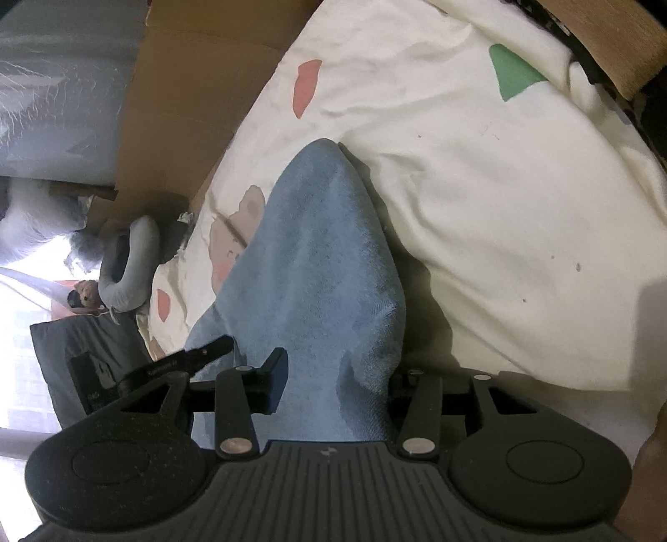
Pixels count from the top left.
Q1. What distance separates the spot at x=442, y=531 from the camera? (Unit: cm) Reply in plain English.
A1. The spot at x=442, y=531 sits about 4 centimeters away.

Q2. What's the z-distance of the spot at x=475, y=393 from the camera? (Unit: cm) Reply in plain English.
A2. About 8 centimeters from the camera.

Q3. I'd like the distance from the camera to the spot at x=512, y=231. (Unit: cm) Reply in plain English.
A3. It's about 13 centimeters away.

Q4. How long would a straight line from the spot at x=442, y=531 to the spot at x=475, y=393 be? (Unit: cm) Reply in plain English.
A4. My estimate is 5 centimeters.

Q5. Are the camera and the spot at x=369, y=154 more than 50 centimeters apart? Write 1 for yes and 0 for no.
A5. 0

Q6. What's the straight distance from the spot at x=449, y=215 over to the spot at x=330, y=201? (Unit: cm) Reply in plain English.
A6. Looks like 7 centimeters.

